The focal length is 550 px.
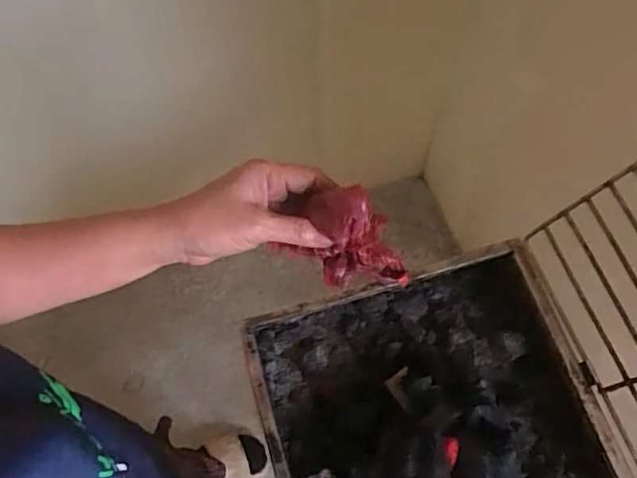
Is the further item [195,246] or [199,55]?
[199,55]

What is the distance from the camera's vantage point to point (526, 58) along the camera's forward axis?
3.041ft

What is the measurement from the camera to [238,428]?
134.5cm

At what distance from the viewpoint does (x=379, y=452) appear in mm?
504

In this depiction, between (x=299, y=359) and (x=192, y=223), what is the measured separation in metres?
0.280

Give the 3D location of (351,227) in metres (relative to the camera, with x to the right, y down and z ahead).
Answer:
(0.022, -0.008, 0.378)

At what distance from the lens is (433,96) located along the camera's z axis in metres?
1.045

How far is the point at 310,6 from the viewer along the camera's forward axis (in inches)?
34.18

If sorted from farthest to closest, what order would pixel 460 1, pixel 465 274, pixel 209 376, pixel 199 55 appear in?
1. pixel 209 376
2. pixel 199 55
3. pixel 460 1
4. pixel 465 274

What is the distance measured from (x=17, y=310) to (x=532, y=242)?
0.461 m

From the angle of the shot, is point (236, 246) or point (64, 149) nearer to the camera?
point (236, 246)

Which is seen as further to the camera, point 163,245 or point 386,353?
point 386,353

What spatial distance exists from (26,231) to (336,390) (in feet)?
1.101

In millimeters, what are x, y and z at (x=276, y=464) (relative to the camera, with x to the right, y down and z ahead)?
(-39, 208, 512)

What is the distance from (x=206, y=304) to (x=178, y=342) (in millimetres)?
123

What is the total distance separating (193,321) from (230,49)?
783mm

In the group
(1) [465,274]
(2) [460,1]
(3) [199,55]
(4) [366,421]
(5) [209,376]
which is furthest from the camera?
(5) [209,376]

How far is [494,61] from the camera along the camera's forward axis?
37.23 inches

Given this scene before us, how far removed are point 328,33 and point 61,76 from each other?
18.40 inches

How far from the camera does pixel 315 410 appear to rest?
574 mm

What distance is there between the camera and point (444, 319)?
1.990 ft

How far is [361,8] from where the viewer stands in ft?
2.835

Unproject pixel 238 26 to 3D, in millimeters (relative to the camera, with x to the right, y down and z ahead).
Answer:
(-130, -346, 910)
